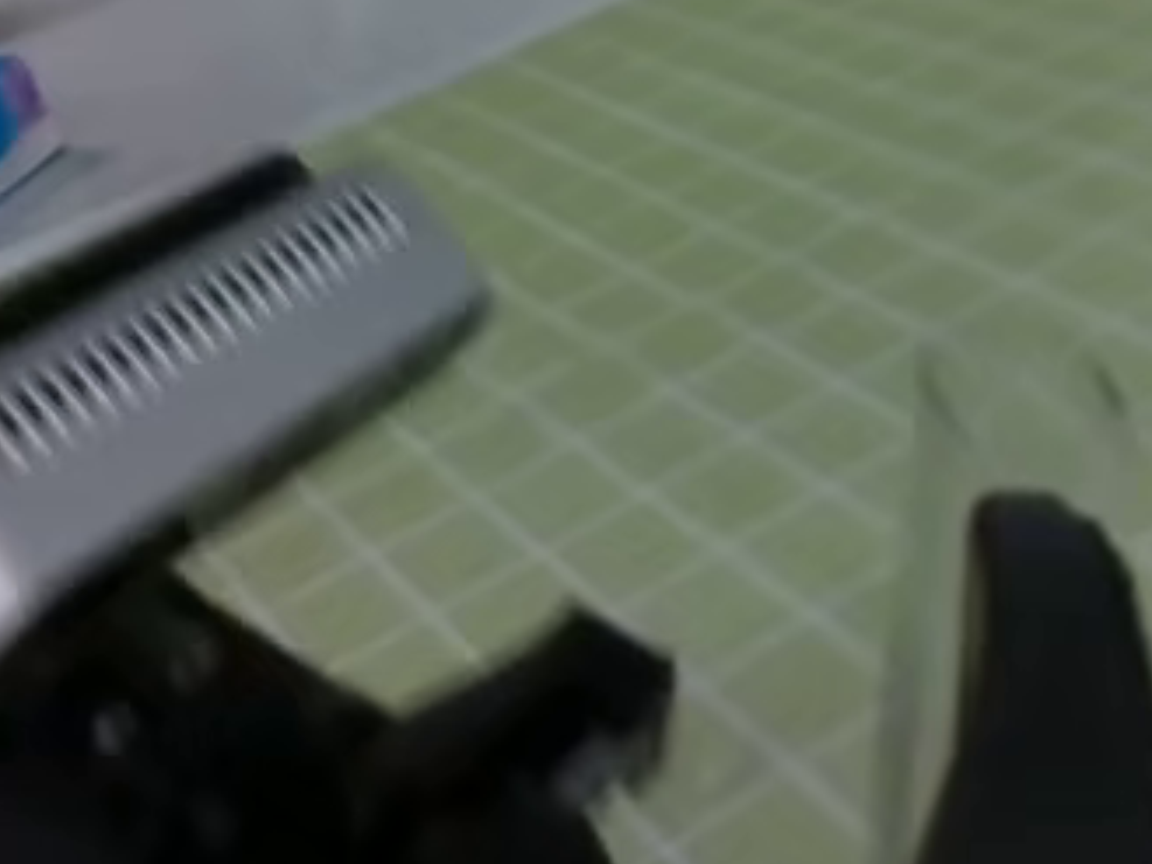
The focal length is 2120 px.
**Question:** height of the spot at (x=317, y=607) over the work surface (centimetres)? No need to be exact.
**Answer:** 0 centimetres

